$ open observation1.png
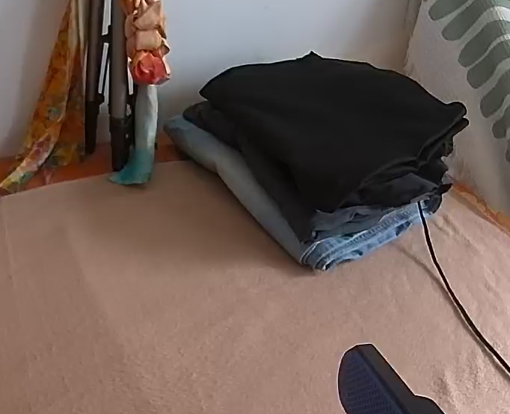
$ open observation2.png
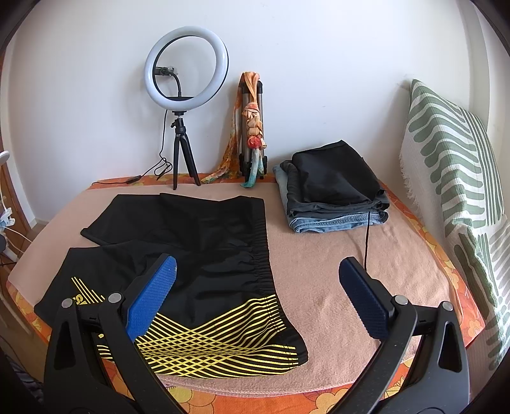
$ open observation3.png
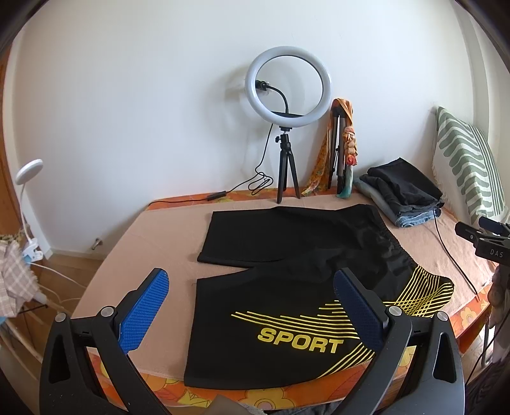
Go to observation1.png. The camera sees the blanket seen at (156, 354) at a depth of thirty centimetres.
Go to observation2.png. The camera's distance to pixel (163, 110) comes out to fifty-three centimetres.
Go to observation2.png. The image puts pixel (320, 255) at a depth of thirty-five centimetres.
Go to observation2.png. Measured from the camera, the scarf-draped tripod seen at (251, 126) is forty-eight centimetres away.
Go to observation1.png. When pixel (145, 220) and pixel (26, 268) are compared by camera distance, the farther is pixel (145, 220).
